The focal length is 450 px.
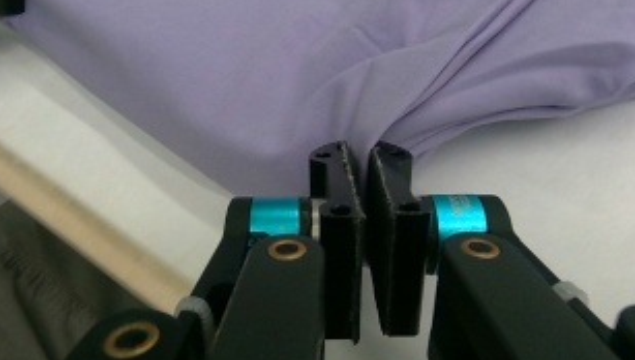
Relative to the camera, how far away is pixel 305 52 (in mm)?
134

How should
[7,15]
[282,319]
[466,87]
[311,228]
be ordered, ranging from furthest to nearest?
1. [7,15]
2. [466,87]
3. [311,228]
4. [282,319]

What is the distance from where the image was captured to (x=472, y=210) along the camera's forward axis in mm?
84

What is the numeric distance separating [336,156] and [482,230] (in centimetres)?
3.6

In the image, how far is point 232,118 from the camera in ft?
0.411

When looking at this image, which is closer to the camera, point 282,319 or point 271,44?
point 282,319

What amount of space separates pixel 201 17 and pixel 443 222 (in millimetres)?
107

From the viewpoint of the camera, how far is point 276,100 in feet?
0.410

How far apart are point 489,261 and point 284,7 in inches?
4.34

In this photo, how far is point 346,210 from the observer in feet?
0.280

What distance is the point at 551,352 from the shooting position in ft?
0.167

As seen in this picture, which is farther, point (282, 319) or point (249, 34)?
point (249, 34)

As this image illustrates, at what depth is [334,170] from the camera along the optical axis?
0.316 feet

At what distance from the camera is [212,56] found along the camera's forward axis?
13.8 centimetres

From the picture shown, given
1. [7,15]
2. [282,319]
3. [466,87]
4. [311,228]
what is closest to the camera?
[282,319]

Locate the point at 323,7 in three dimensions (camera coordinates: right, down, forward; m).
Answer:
(0.002, -0.054, 0.144)

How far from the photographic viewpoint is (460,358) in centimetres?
6.9

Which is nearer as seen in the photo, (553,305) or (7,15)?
(553,305)

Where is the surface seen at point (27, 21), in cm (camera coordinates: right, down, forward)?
(-11.9, -6.5, 18.8)

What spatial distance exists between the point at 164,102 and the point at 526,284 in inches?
4.46

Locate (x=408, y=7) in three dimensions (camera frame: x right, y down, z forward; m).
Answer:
(0.027, -0.051, 0.136)

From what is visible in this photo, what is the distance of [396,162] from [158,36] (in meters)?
0.093

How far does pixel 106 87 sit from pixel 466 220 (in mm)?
155
